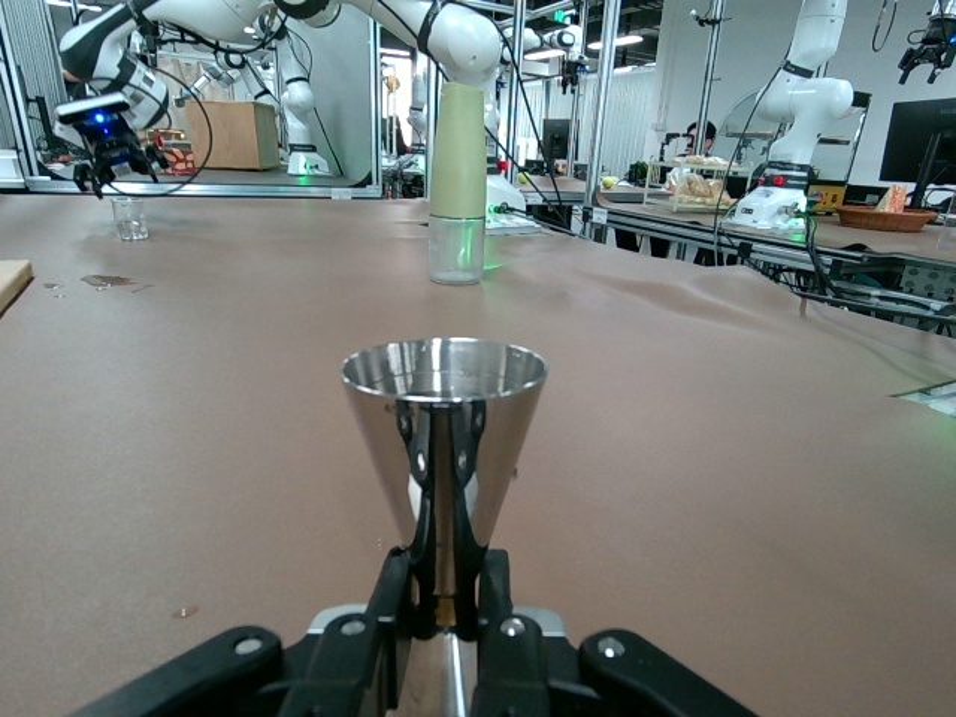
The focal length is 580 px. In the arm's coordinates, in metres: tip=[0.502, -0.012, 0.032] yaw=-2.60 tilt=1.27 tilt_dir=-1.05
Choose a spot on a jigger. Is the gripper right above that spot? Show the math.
Jigger: at (445, 433)
Going straight down, the gripper lands at: (446, 692)
Error right in the picture: about 0.001 m
Error up in the picture: about -0.022 m (measured parallel to the ground, though from here the point appears above the landing spot)
Picture right, in the arm's axes = (cos(yaw), sin(yaw)) = (cos(-2.60), sin(-2.60)) = (-0.857, -0.516)
Picture up, in the arm's axes = (-sin(yaw), cos(yaw)) = (0.516, -0.857)
Move = error right * picture right + error up * picture up = 0.001 * (-0.857, -0.516) + (-0.022) * (0.516, -0.857) = (-0.012, 0.018) m
Target = tip + move = (0.502, -0.012) + (-0.012, 0.018) = (0.490, 0.006) m
Length of the move = sqrt((-0.012)^2 + 0.018^2) = 0.022 m
Lined up (within 0.02 m)? 0.022 >= 0.02, so no
